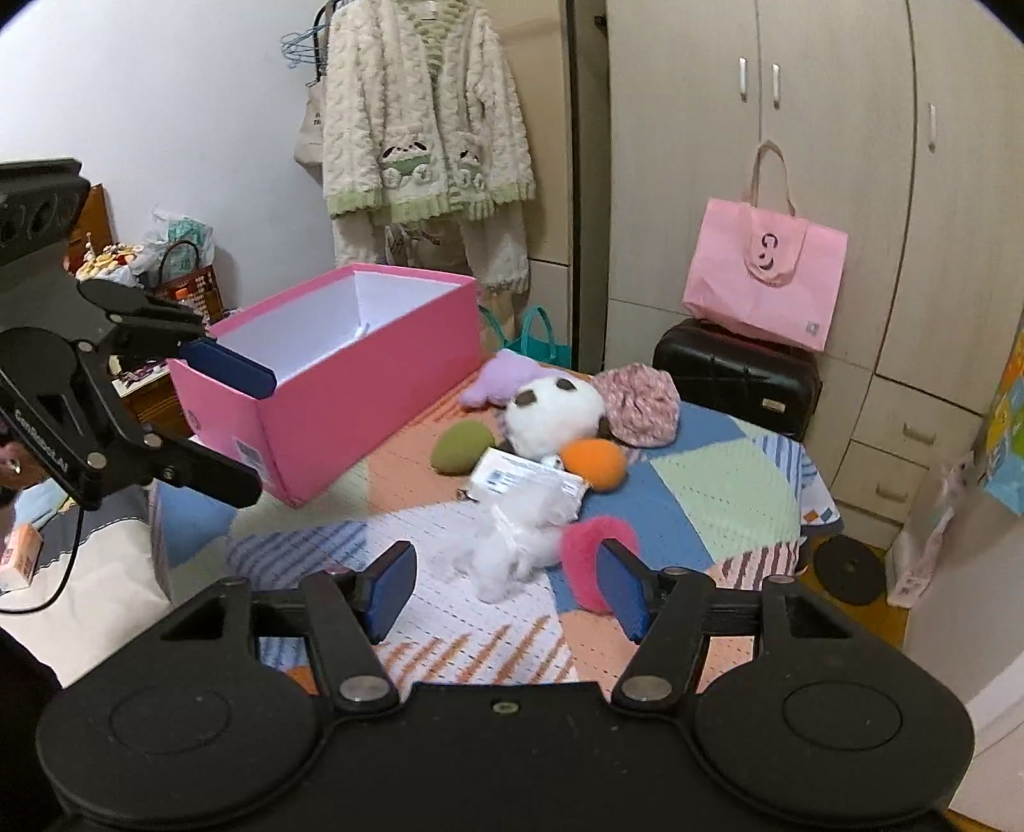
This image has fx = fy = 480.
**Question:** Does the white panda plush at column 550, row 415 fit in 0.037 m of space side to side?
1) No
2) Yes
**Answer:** 1

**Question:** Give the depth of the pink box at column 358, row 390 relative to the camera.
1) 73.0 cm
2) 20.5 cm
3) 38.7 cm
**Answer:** 3

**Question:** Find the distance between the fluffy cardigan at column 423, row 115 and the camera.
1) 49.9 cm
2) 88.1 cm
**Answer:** 2

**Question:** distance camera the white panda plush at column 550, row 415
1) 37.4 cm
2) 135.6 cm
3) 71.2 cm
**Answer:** 1

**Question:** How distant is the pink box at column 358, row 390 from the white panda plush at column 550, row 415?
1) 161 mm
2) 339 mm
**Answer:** 1

